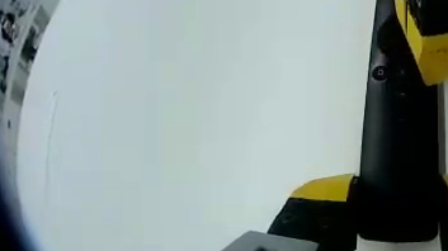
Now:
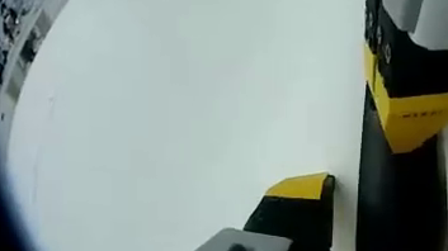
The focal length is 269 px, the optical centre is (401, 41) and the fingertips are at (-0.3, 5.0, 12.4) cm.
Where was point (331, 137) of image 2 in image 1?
[333, 126]
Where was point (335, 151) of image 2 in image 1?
[337, 138]
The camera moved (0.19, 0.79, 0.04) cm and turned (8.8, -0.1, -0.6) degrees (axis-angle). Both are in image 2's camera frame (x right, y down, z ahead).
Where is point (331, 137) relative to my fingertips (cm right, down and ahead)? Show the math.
In image 1: (333, 126)
Lens distortion: too large to triangulate
Depth by eye: about 13.9 cm
Right of the camera: about -3.9 cm
Down from the camera: about 5.3 cm
Offset = (right, down, depth) - fingertips = (-3.9, 5.3, 13.9) - (-0.3, 5.0, 12.4) = (-3.6, 0.3, 1.5) cm
Would closing now pinch that exact spot? maybe
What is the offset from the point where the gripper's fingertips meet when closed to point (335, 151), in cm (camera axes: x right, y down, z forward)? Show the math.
In image 1: (337, 138)
Lens distortion: too large to triangulate
Depth by eye: about 13.3 cm
Right of the camera: about -3.5 cm
Down from the camera: about 5.9 cm
Offset = (right, down, depth) - fingertips = (-3.5, 5.9, 13.3) - (-0.3, 5.0, 12.4) = (-3.2, 0.9, 0.9) cm
Would closing now pinch that exact spot? maybe
